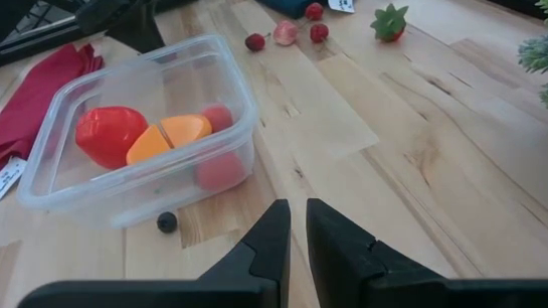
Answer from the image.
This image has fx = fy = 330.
nearest to cam (the spot at <502, 153>|the spot at <380, 120>): The spot at <502, 153>.
viewer distance to the spot at <318, 231>: 9.1 cm.
the spot at <469, 40> depth from viewpoint: 34.5 cm.
camera-to-spot at <397, 105> distance: 29.8 cm.
the spot at <337, 215> distance from the spot at <318, 231>: 0.7 cm.
farther target (the spot at <221, 95>, the spot at <337, 215>): The spot at <221, 95>.
